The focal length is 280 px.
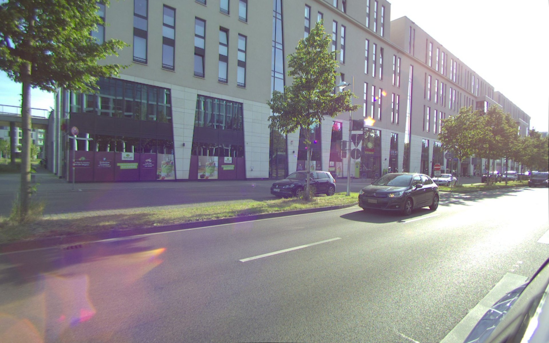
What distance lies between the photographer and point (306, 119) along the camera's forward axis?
1303 cm

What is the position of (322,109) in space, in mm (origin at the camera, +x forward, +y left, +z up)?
(12145, -2218, 2439)

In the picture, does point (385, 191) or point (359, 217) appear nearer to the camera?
point (359, 217)

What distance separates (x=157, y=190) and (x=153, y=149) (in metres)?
5.77

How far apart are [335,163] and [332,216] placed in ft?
86.4

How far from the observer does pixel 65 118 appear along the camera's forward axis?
1881cm

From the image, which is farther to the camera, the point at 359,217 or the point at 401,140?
the point at 401,140

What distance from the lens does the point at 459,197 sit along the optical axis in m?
16.6

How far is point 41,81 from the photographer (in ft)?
25.2

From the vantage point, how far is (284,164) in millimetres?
30140

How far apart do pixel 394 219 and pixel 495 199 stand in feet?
37.7

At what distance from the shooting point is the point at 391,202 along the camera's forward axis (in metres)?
9.73

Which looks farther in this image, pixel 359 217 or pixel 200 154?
pixel 200 154

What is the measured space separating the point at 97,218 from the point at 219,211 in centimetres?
326

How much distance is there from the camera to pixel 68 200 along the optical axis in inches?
462

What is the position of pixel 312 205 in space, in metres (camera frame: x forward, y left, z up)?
(10.63, -1.56, -1.36)

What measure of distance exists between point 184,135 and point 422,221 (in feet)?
59.6

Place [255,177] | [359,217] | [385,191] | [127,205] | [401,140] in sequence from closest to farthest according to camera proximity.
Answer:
[359,217] → [385,191] → [127,205] → [255,177] → [401,140]

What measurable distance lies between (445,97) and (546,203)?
50965 mm

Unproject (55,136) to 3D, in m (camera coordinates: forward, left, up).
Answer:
(25.50, 19.33, 2.78)

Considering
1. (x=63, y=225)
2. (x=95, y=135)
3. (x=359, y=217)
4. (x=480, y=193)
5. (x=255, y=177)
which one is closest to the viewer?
(x=63, y=225)

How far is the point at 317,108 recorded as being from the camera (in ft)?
39.5

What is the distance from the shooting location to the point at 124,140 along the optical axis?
64.5 ft
